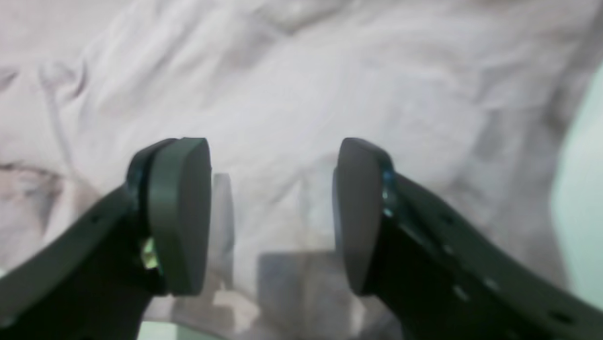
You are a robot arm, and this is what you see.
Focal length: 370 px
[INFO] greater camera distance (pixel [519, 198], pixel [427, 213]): Pixel [519, 198].
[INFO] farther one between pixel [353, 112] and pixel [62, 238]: Pixel [353, 112].
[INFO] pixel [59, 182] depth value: 0.17m.
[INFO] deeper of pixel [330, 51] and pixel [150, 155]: Pixel [330, 51].
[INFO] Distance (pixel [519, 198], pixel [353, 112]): 0.08m.
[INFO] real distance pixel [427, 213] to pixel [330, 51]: 0.10m.
